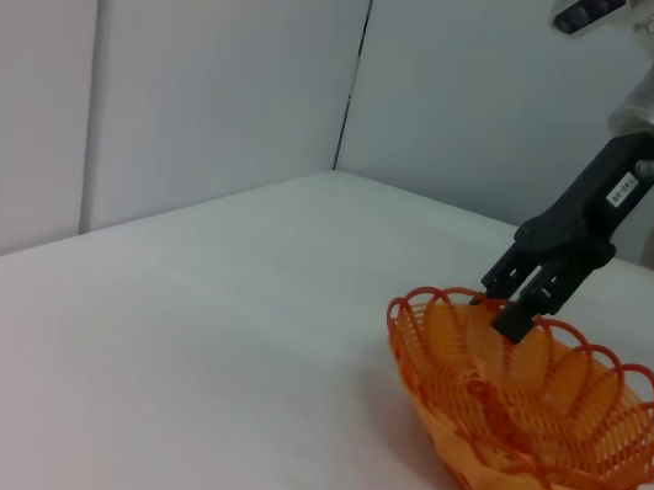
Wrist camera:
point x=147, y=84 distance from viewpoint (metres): 0.54
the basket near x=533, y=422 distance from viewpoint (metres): 0.39
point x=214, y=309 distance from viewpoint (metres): 0.48
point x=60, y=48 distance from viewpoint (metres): 0.46
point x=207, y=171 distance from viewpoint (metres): 0.65
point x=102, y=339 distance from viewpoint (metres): 0.42
